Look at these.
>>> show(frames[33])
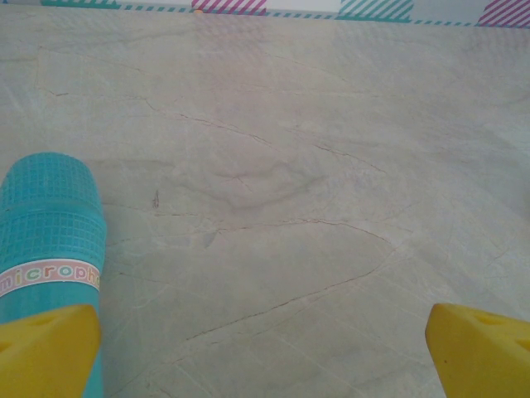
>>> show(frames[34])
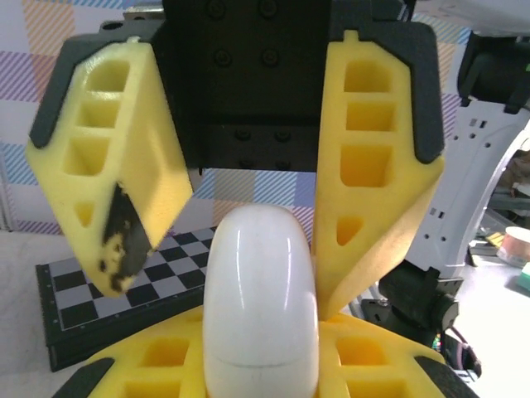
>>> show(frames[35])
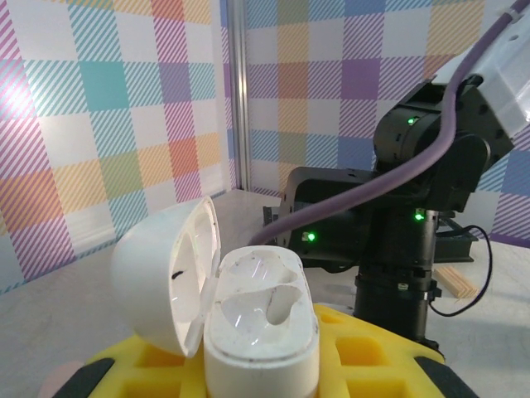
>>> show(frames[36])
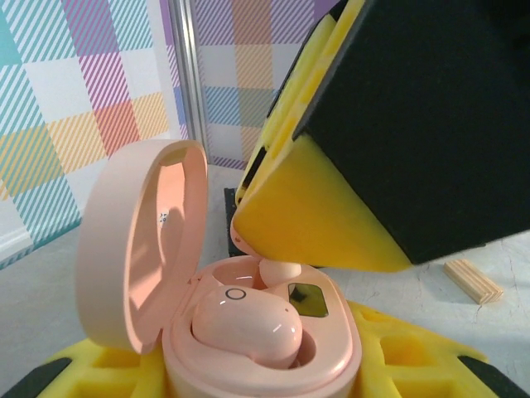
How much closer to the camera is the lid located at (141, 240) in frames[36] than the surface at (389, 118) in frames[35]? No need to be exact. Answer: 8 in
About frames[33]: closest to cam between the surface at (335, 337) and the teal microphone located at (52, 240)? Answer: the teal microphone located at (52, 240)
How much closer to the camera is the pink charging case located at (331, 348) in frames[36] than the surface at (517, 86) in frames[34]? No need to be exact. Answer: 10 in
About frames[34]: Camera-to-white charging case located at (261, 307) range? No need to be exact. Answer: 2 in
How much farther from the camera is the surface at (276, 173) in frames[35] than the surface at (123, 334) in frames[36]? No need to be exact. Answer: 35 in
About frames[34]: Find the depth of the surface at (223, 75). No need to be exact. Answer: 4 in
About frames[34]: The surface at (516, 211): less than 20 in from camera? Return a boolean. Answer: false
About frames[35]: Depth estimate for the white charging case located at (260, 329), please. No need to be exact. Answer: 2 in
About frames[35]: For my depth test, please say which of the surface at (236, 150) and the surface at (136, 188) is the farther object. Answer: the surface at (236, 150)
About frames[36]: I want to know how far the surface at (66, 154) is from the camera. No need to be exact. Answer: 21 in
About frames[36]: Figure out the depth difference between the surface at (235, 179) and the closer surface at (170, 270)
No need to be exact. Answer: 24 in
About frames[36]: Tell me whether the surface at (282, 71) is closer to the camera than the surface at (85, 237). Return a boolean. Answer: false
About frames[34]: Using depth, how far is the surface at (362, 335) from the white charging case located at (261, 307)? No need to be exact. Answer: 1 in
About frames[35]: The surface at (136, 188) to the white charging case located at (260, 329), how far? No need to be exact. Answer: 28 in
